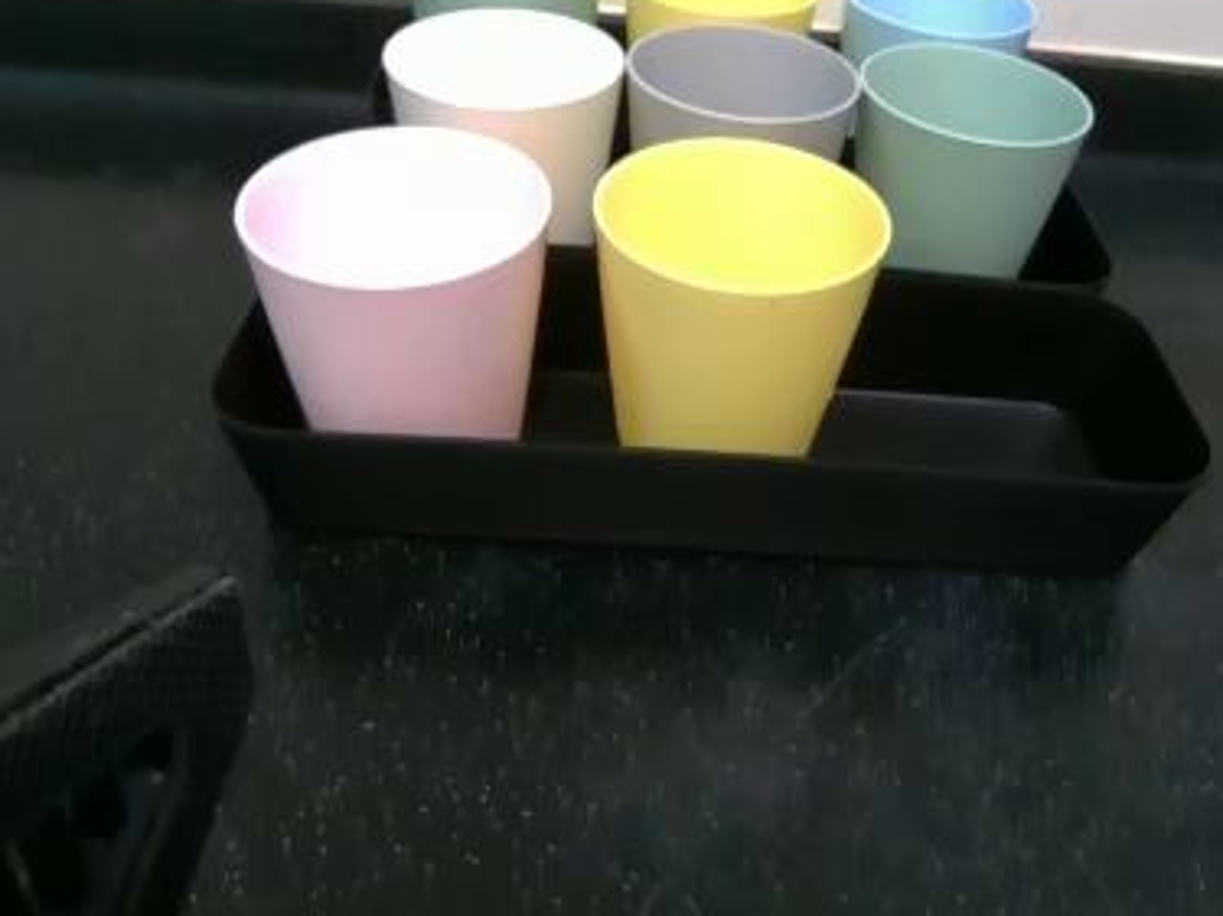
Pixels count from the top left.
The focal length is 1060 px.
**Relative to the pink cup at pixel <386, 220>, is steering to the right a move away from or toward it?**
away from

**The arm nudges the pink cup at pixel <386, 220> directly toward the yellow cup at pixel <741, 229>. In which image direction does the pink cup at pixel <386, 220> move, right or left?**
right

